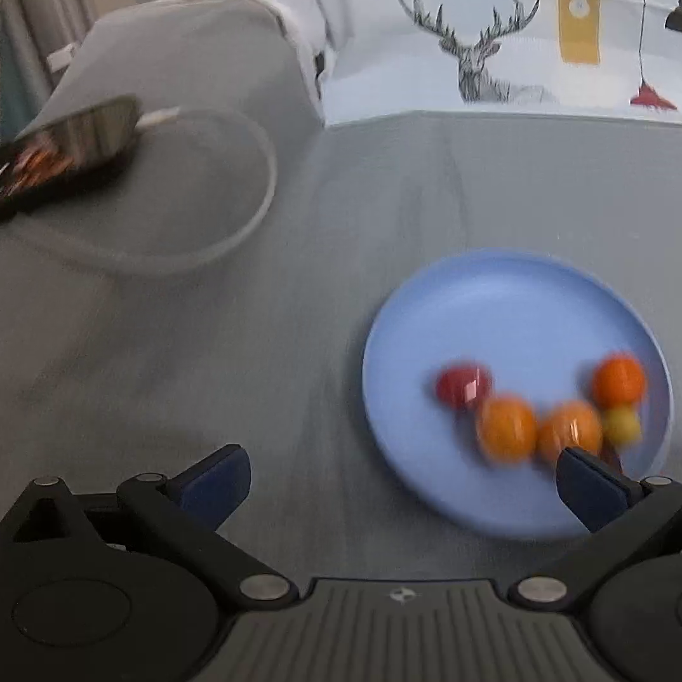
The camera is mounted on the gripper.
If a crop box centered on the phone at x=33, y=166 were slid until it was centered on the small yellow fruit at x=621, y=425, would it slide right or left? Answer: Right.
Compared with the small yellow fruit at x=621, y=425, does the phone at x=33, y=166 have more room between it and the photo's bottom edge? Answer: Yes.
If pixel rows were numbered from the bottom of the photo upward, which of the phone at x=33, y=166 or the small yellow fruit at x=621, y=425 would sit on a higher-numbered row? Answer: The phone.
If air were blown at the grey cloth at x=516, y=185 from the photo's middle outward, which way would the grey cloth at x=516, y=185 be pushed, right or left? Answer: Right.
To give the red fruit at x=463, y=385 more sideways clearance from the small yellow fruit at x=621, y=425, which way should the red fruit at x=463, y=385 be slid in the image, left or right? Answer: Left.
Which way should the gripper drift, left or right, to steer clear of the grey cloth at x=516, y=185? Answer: Left.
